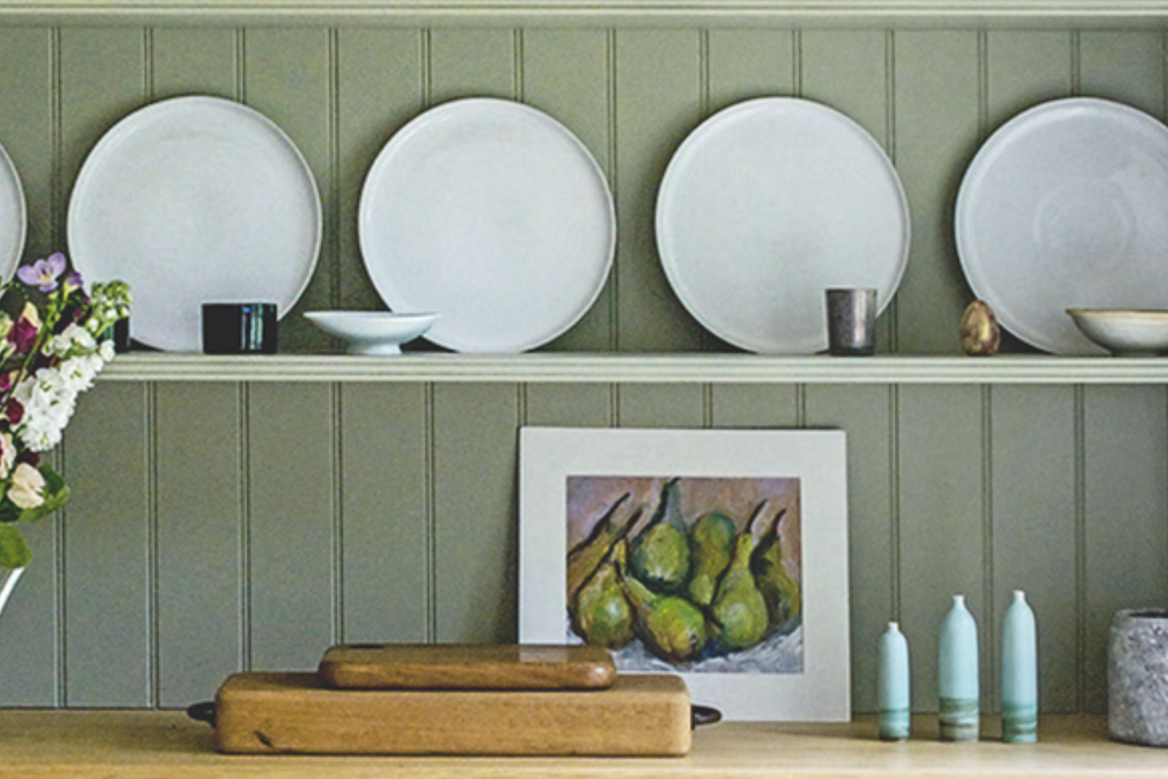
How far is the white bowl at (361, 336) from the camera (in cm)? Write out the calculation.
Edges: (303, 314), (437, 314)
Real size: about 16.0 cm
Apparent size = 437 - 303 = 134 px
Focal length: about 2310 px
Distance = focal length * real size / apparent size = 2310 * 16.0 / 134 = 275.8 cm
